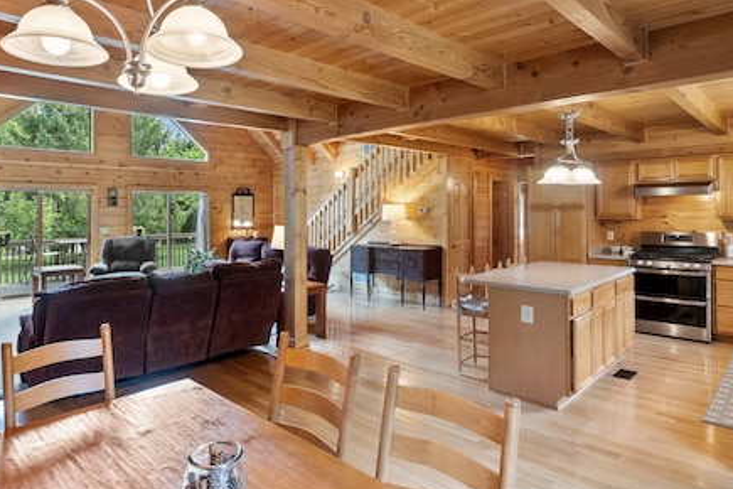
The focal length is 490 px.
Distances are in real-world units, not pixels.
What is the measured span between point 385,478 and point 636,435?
2.66m

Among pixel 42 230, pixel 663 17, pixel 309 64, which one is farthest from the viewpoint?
pixel 42 230

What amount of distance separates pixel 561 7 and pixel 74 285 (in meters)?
3.55

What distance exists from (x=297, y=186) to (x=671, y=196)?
4749 mm

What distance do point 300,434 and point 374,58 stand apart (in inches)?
100

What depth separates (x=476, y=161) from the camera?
27.4ft

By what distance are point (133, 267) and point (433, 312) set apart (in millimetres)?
4793

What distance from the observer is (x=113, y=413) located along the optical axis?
5.63ft

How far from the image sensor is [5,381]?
160cm

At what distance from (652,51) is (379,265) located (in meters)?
5.49

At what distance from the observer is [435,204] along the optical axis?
310 inches

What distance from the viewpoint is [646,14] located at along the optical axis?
9.18 ft

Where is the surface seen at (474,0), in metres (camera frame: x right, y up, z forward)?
(0.53, 1.24, 2.52)

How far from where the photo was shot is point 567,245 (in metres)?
7.11

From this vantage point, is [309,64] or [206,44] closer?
[206,44]

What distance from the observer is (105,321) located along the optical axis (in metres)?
3.56

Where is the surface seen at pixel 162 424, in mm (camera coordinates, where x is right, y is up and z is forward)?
(-720, -628, 1662)

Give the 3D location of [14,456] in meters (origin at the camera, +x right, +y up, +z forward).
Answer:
(-1.06, -0.64, 1.37)

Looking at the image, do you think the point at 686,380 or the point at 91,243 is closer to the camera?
the point at 686,380

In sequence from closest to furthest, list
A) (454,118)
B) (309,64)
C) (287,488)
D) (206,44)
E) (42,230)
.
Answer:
(287,488), (206,44), (309,64), (454,118), (42,230)

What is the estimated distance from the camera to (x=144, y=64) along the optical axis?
1.66 metres

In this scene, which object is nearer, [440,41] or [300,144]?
[440,41]

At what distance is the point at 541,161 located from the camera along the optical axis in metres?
7.36
